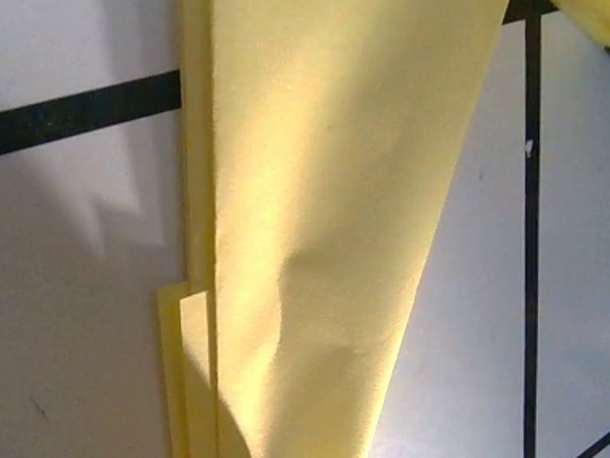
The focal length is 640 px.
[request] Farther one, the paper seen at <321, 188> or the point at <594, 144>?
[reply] The point at <594, 144>
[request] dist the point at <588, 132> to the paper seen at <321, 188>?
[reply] 2.4 in
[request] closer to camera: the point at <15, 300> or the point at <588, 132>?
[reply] The point at <15, 300>
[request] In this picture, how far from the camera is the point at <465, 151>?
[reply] 4.0 in
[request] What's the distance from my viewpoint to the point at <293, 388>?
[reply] 3.4 in
